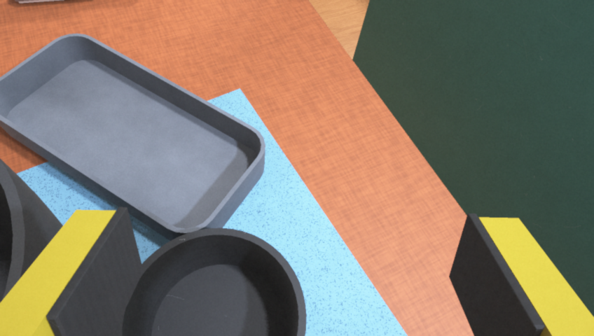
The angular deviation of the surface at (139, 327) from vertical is 9 degrees.
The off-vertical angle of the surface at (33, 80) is 0 degrees.
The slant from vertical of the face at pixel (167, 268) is 6 degrees.
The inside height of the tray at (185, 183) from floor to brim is 2.7 cm.
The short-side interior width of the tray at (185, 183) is 9.2 cm.
